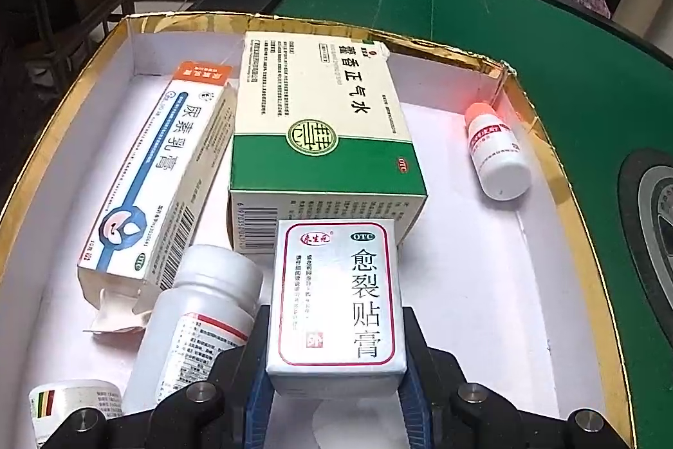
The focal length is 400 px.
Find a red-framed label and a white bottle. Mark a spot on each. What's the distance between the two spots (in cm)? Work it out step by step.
Red-framed label: at (336, 304), depth ≈ 9.9 cm
White bottle: at (197, 326), depth ≈ 10.5 cm
Offset across the image ≈ 4.0 cm
Depth offset = 10.5 - 9.9 = 0.6 cm
Distance = √(offset across the image² + depth offset²) = √(4.0² + 0.6²) = 4.0 cm
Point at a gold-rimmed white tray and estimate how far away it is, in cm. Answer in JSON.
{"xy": [17, 204], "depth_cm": 11.6}
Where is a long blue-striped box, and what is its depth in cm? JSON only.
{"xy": [165, 172], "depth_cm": 15.2}
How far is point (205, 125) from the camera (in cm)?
16.9
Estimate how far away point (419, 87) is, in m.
0.22
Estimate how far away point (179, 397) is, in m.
0.08
